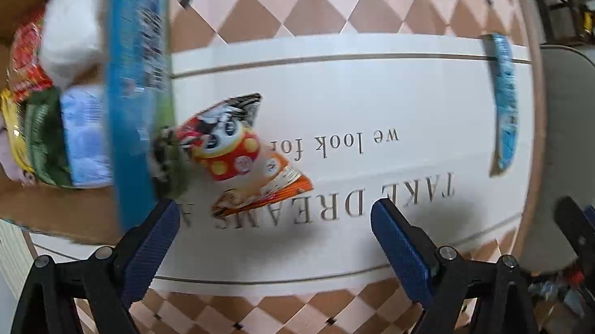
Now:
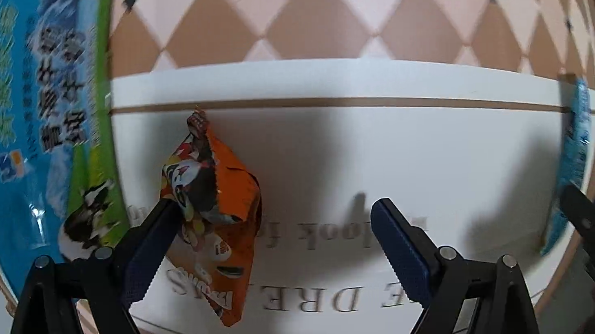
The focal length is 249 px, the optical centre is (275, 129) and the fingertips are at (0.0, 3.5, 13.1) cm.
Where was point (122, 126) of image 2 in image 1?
[181, 86]
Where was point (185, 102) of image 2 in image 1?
[234, 64]
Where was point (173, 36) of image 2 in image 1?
[223, 24]
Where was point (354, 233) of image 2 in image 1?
[351, 141]
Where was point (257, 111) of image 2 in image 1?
[282, 67]
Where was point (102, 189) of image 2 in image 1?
[169, 131]
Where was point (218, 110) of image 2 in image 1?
[257, 67]
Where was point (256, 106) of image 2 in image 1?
[281, 64]
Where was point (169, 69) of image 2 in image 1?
[222, 45]
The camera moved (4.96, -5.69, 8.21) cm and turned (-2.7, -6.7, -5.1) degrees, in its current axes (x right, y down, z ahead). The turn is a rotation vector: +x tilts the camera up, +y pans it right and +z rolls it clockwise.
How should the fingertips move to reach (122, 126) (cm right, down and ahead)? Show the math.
Match in image 1: (181, 86)
Lens distortion: too large to triangulate
Depth: about 15.4 cm
Right of the camera: about -11.0 cm
Down from the camera: about -0.2 cm
Offset = (right, down, depth) - fingertips = (-11.0, -0.2, 15.4) - (0.0, 3.5, 13.1) = (-11.0, -3.7, 2.3) cm
Between the fingers? no
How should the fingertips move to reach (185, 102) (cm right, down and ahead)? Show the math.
Match in image 1: (234, 64)
Lens distortion: small
Corrected for the turn = (234, 64) rotated by (2.7, 6.7, 5.1) degrees = (270, 50)
Shift in x = 270 - 185 = 85 px
Pixels from centre = 270 - 275 = -5 px
Depth = (focal length * move right - pixels from centre * move ahead) / shift = (249 * 4.96 - (-5) * 8.21) / 85 = (1235.04 - (-41.05)) / 85 = 1276.09 / 85 = 15.0 cm
Right of the camera: about -5.8 cm
Down from the camera: about -1.8 cm
Offset = (right, down, depth) - fingertips = (-5.8, -1.8, 15.0) - (0.0, 3.5, 13.1) = (-5.8, -5.3, 1.9) cm
Between the fingers? no
